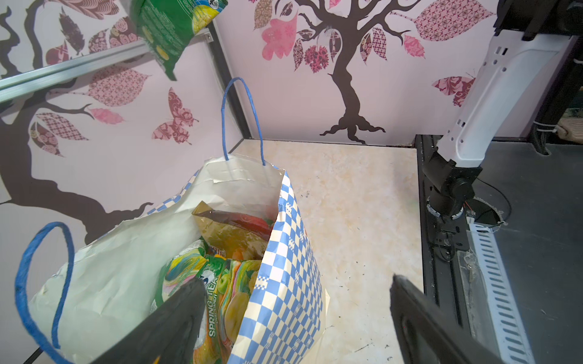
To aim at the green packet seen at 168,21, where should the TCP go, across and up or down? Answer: The move is 14.9 centimeters to the left and 13.0 centimeters up.
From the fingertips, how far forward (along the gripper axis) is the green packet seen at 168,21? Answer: The green packet seen at 168,21 is 23.0 centimeters ahead.
